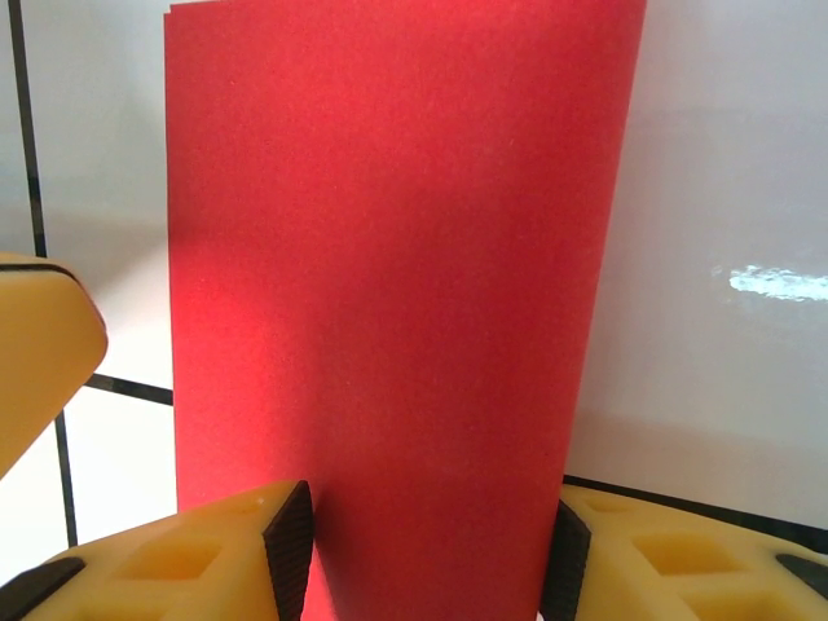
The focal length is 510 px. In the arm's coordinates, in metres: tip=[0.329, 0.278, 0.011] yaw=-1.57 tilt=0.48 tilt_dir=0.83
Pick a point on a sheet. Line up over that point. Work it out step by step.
Sheet: at (388, 259)
Going straight down, the gripper lands at: (424, 504)
Gap right in the image ≈ -0.001 m
Gap up in the image ≈ 0.045 m
Image right, in the arm's axes = (cos(yaw), sin(yaw)) = (cos(-1.57), sin(-1.57)) = (0.001, -1.000)
Image up, in the arm's axes = (-sin(yaw), cos(yaw)) = (1.000, 0.001)
Move = gap right · image right + gap up · image up = -0.001 · (0.001, -1.000) + 0.045 · (1.000, 0.001) = (0.045, 0.001) m
Goal = tip + move = (0.329, 0.278) + (0.045, 0.001) = (0.374, 0.279) m
Length of the move = √(0.045² + 0.001²) = 0.045 m
Already lined up (within 0.02 m)? 0.045 ≥ 0.02, so no
